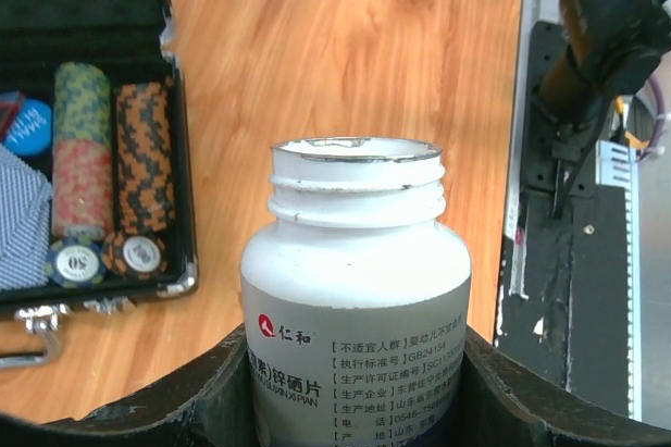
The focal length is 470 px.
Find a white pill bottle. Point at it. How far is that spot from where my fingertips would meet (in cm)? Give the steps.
Where the fingertips would meet: at (358, 320), depth: about 14.9 cm
White pill bottle: at (356, 267), depth: about 8.4 cm
Forward = object depth - fingertip depth = 8.4 - 14.9 = -6.5 cm
Right of the fingertips: about 0.0 cm
Down from the fingertips: about -1.7 cm
Straight-line distance = sqrt(forward^2 + right^2 + down^2) = sqrt((-6.5)^2 + 0.0^2 + (-1.7)^2) = 6.7 cm
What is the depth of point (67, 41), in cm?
37.1
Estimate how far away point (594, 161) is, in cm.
44.8
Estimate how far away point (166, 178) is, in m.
0.355
